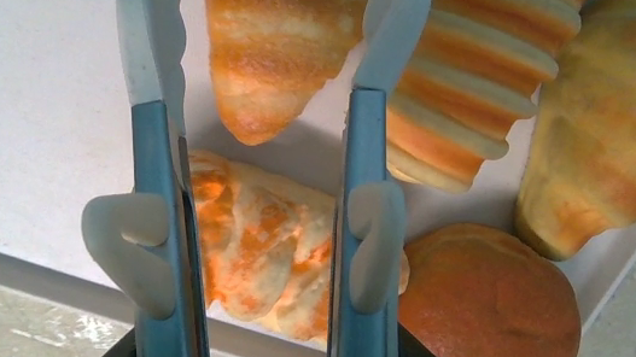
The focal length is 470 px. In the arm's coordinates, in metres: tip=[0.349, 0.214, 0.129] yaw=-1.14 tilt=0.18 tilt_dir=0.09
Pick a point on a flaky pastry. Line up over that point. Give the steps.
Flaky pastry: pixel (260, 245)
Where the gripper would land: (254, 206)
Error right in the image ≈ 0.002 m
Error up in the image ≈ -0.013 m
Image right, in the arm's axes = (cos(yaw), sin(yaw)) = (cos(-1.14), sin(-1.14)) = (0.418, -0.909)
Image up, in the arm's axes = (-sin(yaw), cos(yaw)) = (0.909, 0.418)
Move = error right × image right + error up × image up = 0.002 × (0.418, -0.909) + (-0.013) × (0.909, 0.418) = (-0.011, -0.007) m
Goal = tip + move = (0.349, 0.214) + (-0.011, -0.007) = (0.338, 0.207) m
Length of the move = √((-0.011)² + (-0.007)²) = 0.013 m
Lined up before the move (within 0.02 m)? 0.013 < 0.02, so yes
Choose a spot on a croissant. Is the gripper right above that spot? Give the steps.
Croissant: pixel (278, 14)
Where the gripper would land: (254, 206)
Error right in the image ≈ 0.009 m
Error up in the image ≈ 0.065 m
Image right, in the arm's axes = (cos(yaw), sin(yaw)) = (cos(-1.14), sin(-1.14)) = (0.418, -0.909)
Image up, in the arm's axes = (-sin(yaw), cos(yaw)) = (0.909, 0.418)
Move = error right × image right + error up × image up = 0.009 × (0.418, -0.909) + 0.065 × (0.909, 0.418) = (0.063, 0.019) m
Goal = tip + move = (0.349, 0.214) + (0.063, 0.019) = (0.412, 0.233) m
Length of the move = √(0.063² + 0.019²) = 0.066 m
Lined up (within 0.02 m)? 0.066 ≥ 0.02, so no
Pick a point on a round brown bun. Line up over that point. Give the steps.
Round brown bun: pixel (489, 311)
Where the gripper would land: (254, 206)
Error right in the image ≈ 0.092 m
Error up in the image ≈ -0.048 m
Image right, in the arm's axes = (cos(yaw), sin(yaw)) = (cos(-1.14), sin(-1.14)) = (0.418, -0.909)
Image up, in the arm's axes = (-sin(yaw), cos(yaw)) = (0.909, 0.418)
Move = error right × image right + error up × image up = 0.092 × (0.418, -0.909) + (-0.048) × (0.909, 0.418) = (-0.005, -0.104) m
Goal = tip + move = (0.349, 0.214) + (-0.005, -0.104) = (0.344, 0.110) m
Length of the move = √((-0.005)² + (-0.104)²) = 0.104 m
Lined up before the move (within 0.02 m)? 0.104 ≥ 0.02, so no
